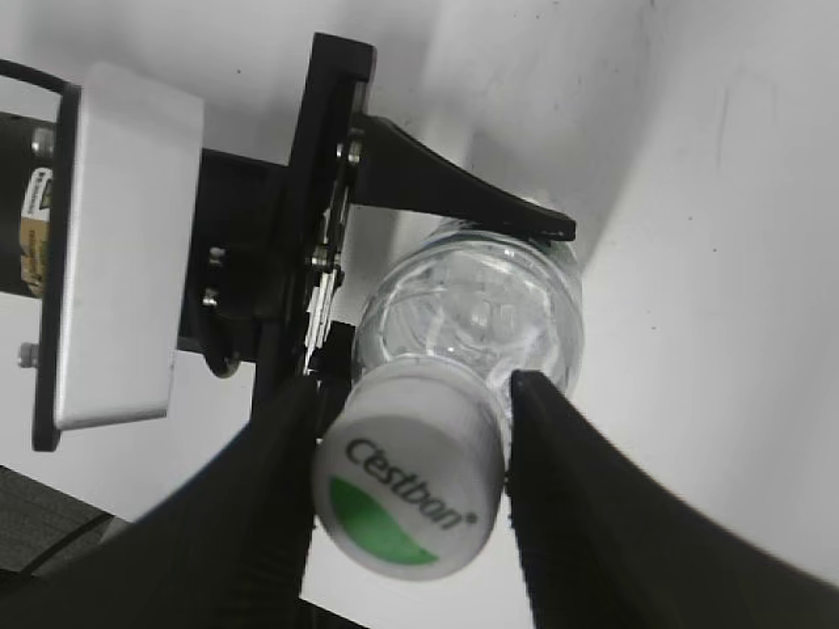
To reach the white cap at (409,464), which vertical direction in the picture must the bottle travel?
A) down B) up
A
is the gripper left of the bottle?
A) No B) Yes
B
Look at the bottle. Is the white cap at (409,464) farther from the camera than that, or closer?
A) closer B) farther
A
